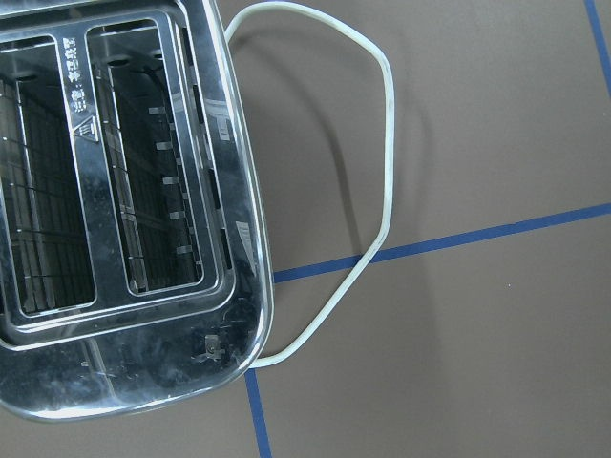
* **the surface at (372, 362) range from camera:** 40 centimetres
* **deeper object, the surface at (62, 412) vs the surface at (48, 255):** the surface at (48, 255)
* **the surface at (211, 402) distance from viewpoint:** 39 centimetres
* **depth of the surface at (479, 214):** 42 centimetres
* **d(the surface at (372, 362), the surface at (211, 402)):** 15 centimetres
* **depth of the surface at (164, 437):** 39 centimetres
